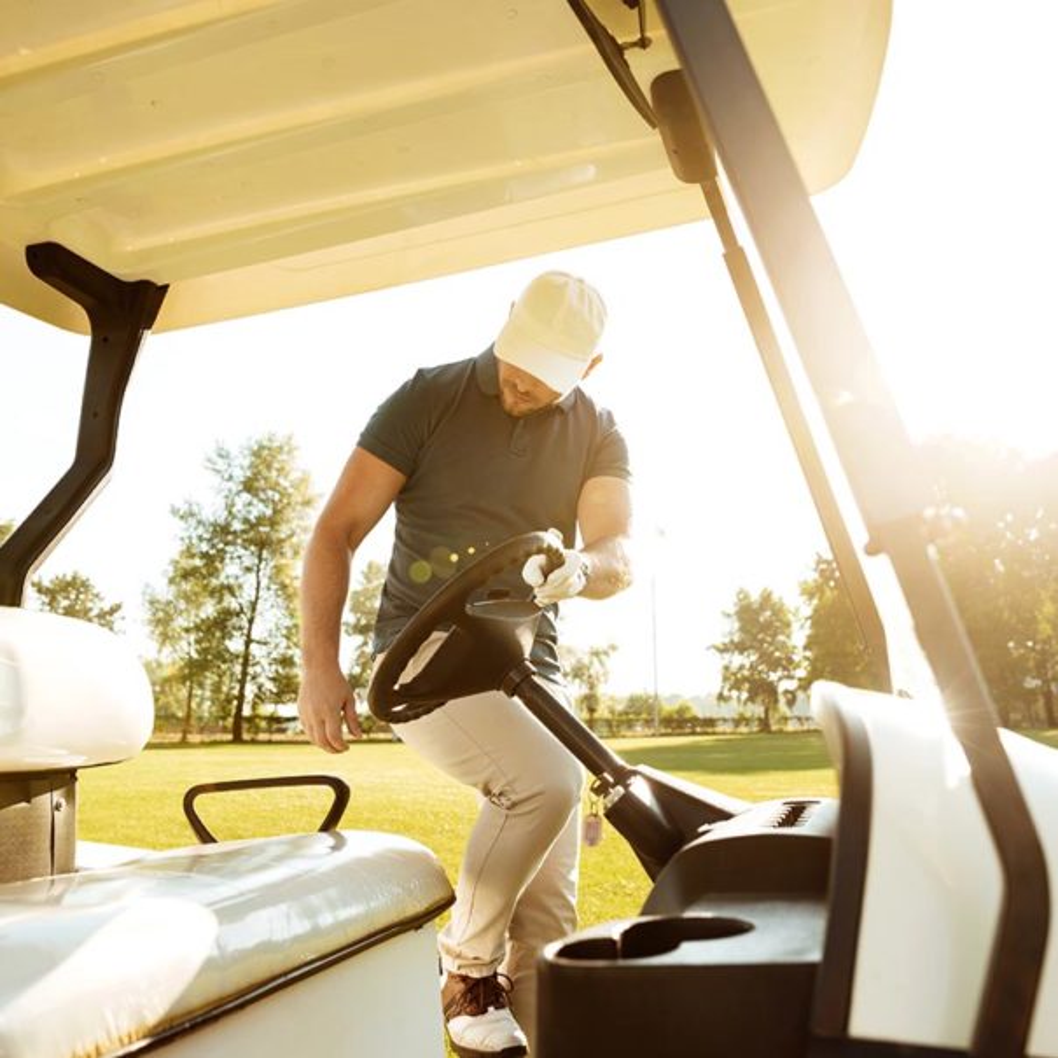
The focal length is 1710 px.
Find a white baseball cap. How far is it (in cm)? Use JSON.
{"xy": [553, 329], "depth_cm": 351.0}
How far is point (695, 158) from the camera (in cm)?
270.4
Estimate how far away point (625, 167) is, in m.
3.059
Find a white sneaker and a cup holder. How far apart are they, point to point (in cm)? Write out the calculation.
White sneaker: at (481, 1016), depth ≈ 325.1 cm
Cup holder: at (654, 938), depth ≈ 207.7 cm
Gap in the image plane ≈ 49.5 cm
Depth gap = 325.1 - 207.7 = 117.4 cm
Straight-line distance = √(gap in the image plane² + depth gap²) = √(49.5² + 117.4²) = 127.4 cm
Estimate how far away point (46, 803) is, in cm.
293.8
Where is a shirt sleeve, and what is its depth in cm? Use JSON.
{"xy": [399, 427], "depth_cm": 374.2}
